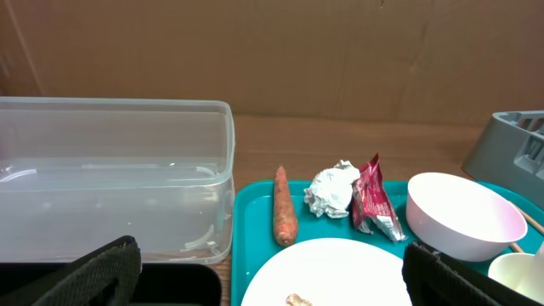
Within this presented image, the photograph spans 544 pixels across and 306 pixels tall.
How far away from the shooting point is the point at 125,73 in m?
0.564

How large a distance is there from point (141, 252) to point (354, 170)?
10.63 inches

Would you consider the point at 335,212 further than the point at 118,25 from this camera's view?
No

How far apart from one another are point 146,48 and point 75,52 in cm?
14.2

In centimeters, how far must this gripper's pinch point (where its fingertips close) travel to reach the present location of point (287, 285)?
18.1

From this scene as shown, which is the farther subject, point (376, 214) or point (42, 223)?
point (376, 214)

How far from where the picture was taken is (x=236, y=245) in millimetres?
284

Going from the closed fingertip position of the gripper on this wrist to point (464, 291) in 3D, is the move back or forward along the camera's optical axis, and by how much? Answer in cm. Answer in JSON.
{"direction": "back", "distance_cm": 2.8}

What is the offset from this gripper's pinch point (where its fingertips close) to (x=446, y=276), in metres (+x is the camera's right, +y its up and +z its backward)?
(0.047, 0.001, 0.022)

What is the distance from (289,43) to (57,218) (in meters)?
0.466

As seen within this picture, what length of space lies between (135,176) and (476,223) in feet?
1.461

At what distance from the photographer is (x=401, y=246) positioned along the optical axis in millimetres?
314

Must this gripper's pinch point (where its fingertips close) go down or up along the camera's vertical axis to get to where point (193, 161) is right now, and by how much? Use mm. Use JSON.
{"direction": "up", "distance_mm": 23}

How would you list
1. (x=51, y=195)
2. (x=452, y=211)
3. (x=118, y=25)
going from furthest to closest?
(x=118, y=25) > (x=452, y=211) > (x=51, y=195)

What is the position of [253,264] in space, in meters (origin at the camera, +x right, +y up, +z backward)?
(-0.019, -0.111, -0.277)

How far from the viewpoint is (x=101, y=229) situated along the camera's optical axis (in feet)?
0.805

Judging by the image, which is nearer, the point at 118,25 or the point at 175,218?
the point at 175,218

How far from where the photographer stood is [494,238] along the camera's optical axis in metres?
0.308

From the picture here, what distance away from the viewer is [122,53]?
54.4 centimetres

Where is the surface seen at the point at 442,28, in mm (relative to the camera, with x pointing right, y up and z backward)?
(335, 248, -539)

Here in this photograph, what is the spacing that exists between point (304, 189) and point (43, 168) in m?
0.360

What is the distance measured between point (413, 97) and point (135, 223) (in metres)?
0.601

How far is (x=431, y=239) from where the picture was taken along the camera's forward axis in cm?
30.5

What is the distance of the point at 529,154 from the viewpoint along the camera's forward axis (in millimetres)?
387

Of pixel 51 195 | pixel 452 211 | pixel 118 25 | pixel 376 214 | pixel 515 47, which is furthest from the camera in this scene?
pixel 515 47

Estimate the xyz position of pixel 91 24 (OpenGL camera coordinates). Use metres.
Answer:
(-0.342, 0.245, -0.515)

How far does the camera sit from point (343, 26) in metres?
0.531
